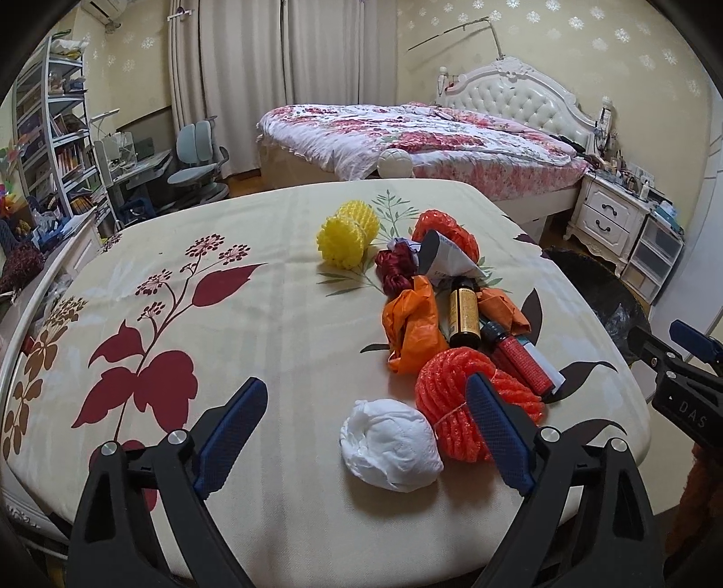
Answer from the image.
how much deeper in the frame is the surface at x=241, y=154 than the surface at x=416, y=183
No need to be exact.
75 in.
how much deeper in the frame is the surface at x=530, y=206 than the surface at x=449, y=443
No need to be exact.
41 in.
how much deeper in the frame is the surface at x=389, y=242 than the surface at x=448, y=520
No need to be exact.
7 in.
Where along the depth axis is the surface at x=367, y=172, counting from the camera? No need to be exact.
28 in.
